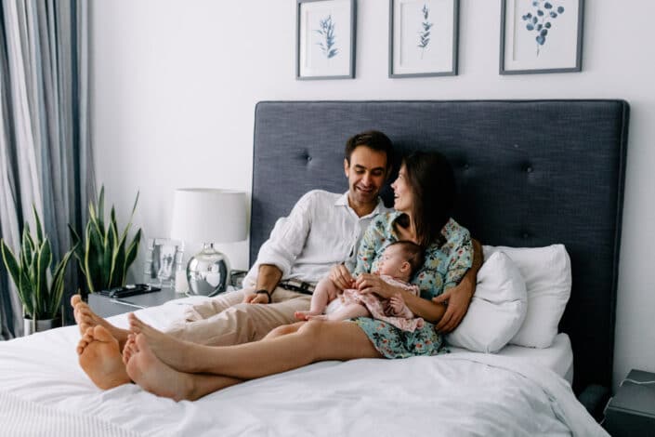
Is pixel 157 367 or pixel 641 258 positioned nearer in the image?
pixel 157 367

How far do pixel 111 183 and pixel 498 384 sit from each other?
2.76 m

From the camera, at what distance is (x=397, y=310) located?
205 centimetres

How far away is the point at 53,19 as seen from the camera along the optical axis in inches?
138

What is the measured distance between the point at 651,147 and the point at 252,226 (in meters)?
1.74

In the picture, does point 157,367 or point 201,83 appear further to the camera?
point 201,83

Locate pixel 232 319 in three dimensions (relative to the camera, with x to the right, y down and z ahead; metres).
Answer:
(-0.30, 0.32, 2.01)

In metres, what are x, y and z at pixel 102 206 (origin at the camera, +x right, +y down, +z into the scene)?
(-1.29, -0.07, 3.65)

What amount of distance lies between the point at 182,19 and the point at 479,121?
70.6 inches

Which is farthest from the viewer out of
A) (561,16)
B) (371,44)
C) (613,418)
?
(371,44)

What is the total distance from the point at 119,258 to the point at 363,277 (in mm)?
1891

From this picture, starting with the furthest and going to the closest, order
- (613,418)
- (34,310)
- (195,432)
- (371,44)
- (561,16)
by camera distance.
1. (34,310)
2. (371,44)
3. (561,16)
4. (613,418)
5. (195,432)

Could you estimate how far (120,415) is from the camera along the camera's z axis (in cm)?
142

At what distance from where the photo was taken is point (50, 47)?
138 inches

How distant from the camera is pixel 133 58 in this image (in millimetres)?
3594

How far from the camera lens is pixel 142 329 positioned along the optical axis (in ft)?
5.26

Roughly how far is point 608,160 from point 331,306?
42.6 inches

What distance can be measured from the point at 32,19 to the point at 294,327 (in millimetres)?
2480

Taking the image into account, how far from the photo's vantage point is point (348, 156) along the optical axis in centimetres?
259

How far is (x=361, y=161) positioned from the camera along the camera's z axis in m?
2.51

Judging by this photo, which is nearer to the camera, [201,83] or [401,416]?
[401,416]

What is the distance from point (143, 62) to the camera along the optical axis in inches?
140

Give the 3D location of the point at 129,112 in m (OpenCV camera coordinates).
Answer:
(-1.13, -0.61, 3.64)
